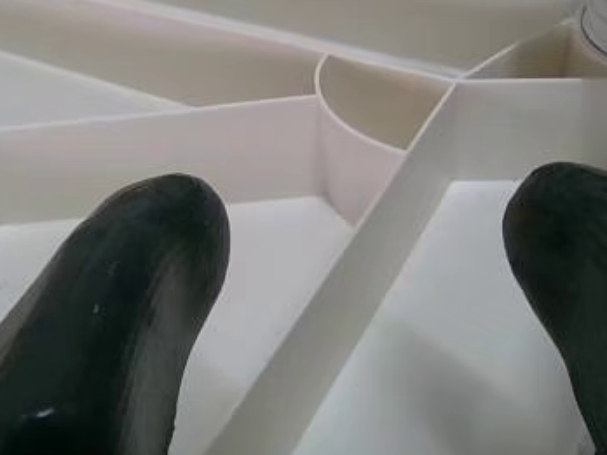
Is distance camera to the surface at (128, 129) smaller than 10 cm? Yes or no?
Answer: no
Give an estimate of the distance between the surface at (217, 278) and the surface at (60, 335). In cm, please.
Answer: 3.8
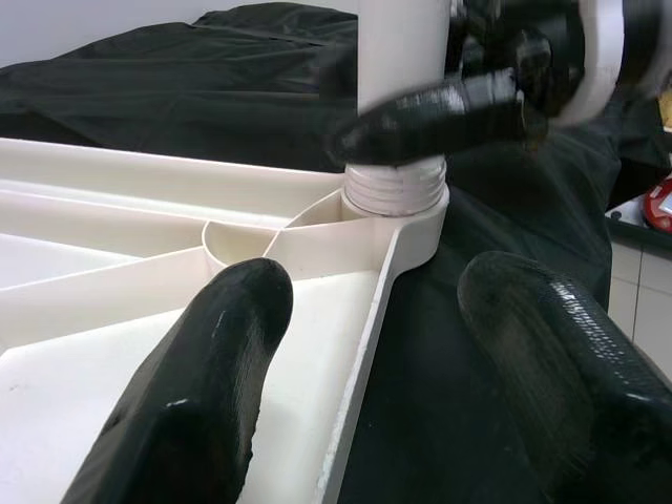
Is distance camera to the surface at (422, 317) smaller than 50 cm? Yes or no?
Answer: yes
Give an estimate of the distance between the surface at (328, 398) and the surface at (45, 287). In cm, please.
Answer: 13.5
